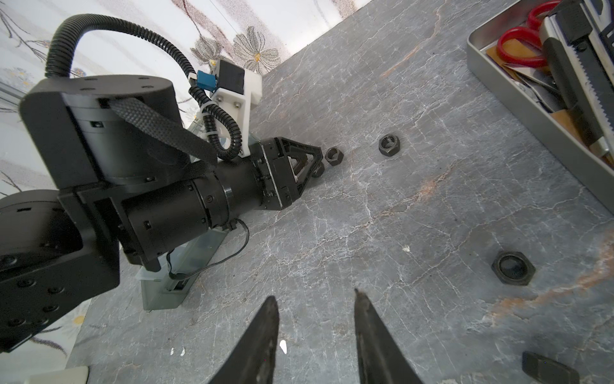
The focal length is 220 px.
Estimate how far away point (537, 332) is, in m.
0.142
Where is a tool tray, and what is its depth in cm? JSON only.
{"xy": [531, 109], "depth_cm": 16.7}
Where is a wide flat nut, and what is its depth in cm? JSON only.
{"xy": [513, 267], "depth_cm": 15.6}
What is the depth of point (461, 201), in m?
0.192
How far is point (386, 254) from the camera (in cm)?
21.1
